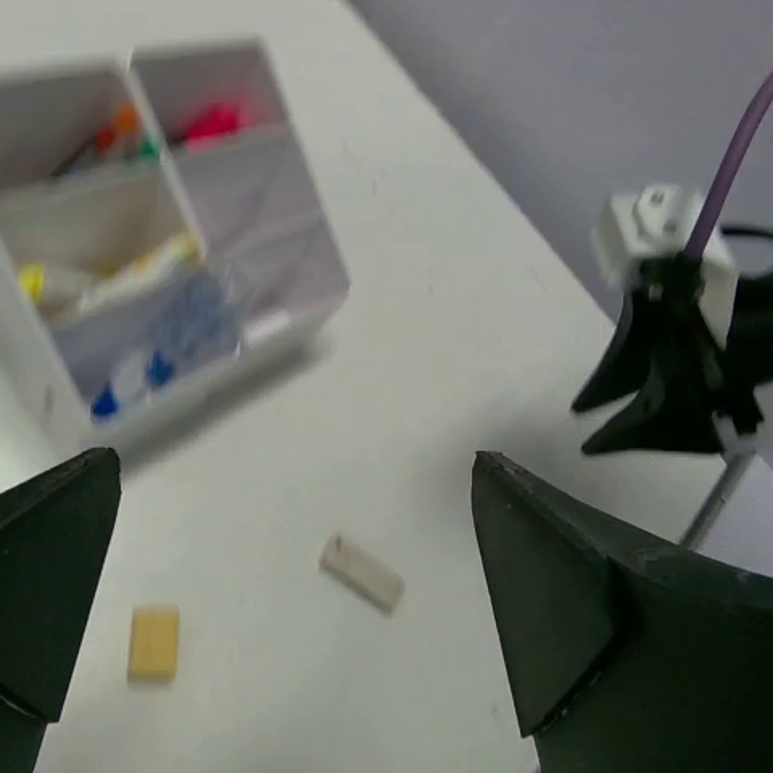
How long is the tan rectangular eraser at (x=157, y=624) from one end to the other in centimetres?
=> 3.3 cm
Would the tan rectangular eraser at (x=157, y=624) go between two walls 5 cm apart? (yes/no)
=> Yes
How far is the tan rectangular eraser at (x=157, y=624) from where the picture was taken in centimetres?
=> 31.9 cm
